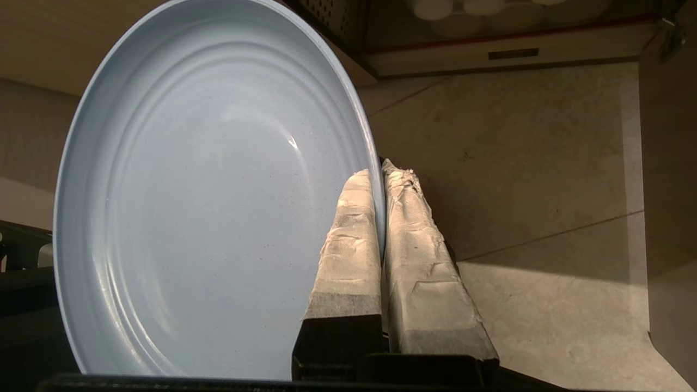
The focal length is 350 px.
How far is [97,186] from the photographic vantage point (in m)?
0.199

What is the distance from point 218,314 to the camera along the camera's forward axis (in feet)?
0.591

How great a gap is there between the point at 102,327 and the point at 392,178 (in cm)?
18.4

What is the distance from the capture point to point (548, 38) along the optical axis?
19.26 inches

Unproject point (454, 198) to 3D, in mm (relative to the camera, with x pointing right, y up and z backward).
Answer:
(198, -2, -662)

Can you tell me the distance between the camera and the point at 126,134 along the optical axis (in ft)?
0.636

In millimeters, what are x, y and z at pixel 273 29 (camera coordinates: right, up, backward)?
(-34, 74, -152)

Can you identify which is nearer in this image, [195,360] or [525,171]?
[195,360]

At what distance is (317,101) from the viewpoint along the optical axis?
5.97 inches

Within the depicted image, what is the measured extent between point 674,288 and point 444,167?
0.371m

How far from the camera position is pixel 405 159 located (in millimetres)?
708

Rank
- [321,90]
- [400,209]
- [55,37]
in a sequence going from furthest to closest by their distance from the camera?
[55,37] → [321,90] → [400,209]

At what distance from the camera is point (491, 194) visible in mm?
631

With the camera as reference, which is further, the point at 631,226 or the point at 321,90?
the point at 631,226

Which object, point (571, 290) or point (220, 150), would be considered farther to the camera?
point (571, 290)

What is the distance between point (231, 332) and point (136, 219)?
0.087 m

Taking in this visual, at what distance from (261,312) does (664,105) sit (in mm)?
518

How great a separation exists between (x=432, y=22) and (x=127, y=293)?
0.520 metres

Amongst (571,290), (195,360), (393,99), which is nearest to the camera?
(195,360)

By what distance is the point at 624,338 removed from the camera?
536 mm

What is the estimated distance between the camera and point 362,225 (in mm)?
105

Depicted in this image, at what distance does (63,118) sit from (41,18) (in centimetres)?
66.6

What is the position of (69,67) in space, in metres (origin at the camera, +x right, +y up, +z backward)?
(-0.491, 0.228, -0.601)
